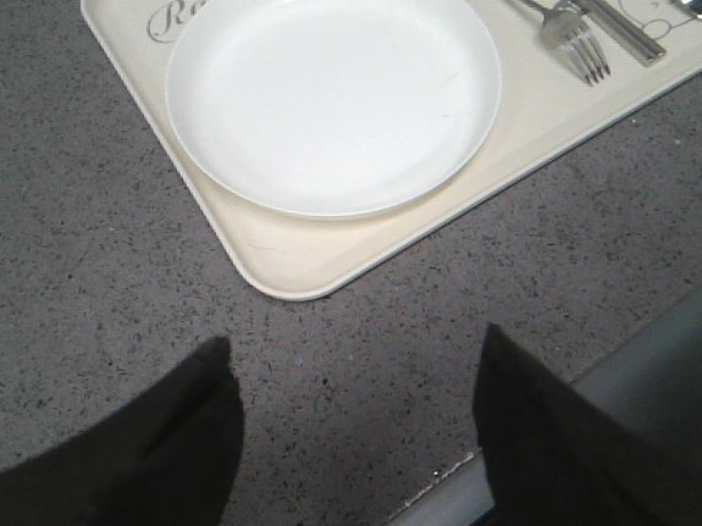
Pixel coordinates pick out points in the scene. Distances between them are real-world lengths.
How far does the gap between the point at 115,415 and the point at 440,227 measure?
241 millimetres

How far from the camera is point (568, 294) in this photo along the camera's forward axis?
0.29 meters

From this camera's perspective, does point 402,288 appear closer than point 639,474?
No

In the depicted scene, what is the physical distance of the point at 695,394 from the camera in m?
0.27

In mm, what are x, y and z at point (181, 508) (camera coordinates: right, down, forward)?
(-25, 35, 89)

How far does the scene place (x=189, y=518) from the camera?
0.09m

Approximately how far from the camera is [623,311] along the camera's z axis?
0.29 m

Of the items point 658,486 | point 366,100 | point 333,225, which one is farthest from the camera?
point 366,100

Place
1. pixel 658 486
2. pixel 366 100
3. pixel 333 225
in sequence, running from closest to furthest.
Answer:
pixel 658 486, pixel 333 225, pixel 366 100

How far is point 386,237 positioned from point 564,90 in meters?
0.14

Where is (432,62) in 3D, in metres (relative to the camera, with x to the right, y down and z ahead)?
(0.048, -0.118, 0.350)

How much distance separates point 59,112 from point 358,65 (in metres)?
0.18

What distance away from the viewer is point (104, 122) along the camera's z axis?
346mm

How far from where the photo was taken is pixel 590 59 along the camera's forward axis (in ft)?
1.13

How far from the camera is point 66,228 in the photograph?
1.040ft

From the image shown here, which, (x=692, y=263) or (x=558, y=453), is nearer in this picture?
(x=558, y=453)

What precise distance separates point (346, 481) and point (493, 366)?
168 mm

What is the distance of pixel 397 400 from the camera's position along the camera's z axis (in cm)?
27.2

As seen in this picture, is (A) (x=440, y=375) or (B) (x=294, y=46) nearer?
(A) (x=440, y=375)

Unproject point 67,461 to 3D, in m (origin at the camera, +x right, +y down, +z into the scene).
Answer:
(-0.035, 0.024, 0.075)

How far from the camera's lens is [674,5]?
36.6cm

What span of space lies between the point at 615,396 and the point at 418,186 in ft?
0.45

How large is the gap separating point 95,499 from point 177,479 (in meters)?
0.02
